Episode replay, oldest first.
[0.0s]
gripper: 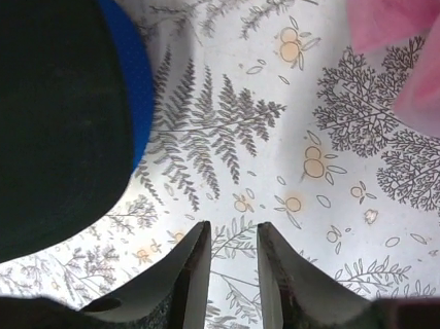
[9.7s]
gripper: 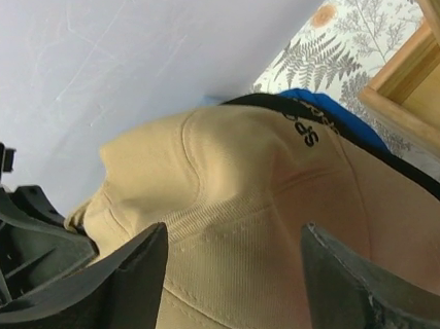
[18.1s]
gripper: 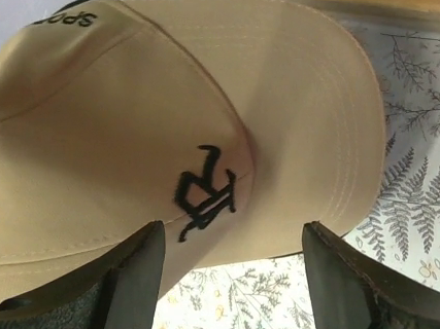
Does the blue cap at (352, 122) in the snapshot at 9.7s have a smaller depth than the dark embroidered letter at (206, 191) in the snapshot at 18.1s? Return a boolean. False
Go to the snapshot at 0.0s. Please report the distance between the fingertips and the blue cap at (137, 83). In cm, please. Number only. 12.7
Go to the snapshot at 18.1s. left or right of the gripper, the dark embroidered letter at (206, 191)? left
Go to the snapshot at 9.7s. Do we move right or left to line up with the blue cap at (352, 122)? right
